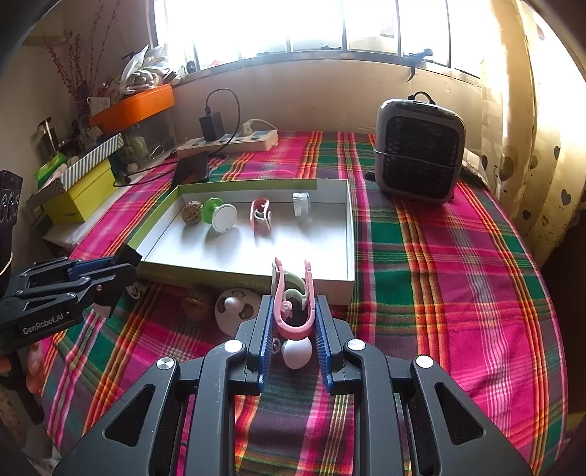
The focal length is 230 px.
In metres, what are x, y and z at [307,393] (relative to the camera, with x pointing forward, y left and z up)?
(0.132, -0.011, -0.103)

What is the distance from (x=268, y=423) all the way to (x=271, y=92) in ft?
2.126

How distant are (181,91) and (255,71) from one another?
9.70 inches

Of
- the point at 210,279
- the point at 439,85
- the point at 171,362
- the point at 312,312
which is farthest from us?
the point at 439,85

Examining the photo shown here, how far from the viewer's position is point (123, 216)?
327mm

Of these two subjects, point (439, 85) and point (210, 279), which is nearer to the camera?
point (210, 279)

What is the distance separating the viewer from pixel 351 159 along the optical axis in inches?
15.08

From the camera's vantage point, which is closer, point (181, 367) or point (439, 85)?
point (181, 367)

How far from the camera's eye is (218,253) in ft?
0.773

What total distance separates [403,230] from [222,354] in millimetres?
231

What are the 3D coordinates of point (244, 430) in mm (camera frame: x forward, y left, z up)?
(113, 32, -126)

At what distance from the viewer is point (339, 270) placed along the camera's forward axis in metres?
0.204

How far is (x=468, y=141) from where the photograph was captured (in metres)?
0.427

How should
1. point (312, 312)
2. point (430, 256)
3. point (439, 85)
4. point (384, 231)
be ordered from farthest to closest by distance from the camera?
1. point (439, 85)
2. point (384, 231)
3. point (430, 256)
4. point (312, 312)

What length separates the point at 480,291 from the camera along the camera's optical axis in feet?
0.538

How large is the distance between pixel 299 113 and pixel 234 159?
0.242m

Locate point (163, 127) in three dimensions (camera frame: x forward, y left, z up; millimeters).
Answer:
(537, 388, 359)

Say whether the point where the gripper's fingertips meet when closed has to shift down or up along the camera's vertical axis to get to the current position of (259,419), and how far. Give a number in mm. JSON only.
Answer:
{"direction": "down", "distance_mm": 82}

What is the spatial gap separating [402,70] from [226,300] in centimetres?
60.1

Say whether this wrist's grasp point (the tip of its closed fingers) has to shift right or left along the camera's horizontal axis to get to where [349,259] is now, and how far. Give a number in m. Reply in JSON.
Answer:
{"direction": "right", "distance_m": 0.051}

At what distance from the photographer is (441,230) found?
0.760ft

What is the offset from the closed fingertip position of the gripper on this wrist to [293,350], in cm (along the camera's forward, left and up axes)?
(0.7, 0.0, -3.2)

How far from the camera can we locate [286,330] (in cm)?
10.2

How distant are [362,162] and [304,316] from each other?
342 mm

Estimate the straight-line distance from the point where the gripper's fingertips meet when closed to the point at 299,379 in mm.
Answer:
60

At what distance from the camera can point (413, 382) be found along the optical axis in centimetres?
5.7

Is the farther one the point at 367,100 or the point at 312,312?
the point at 367,100
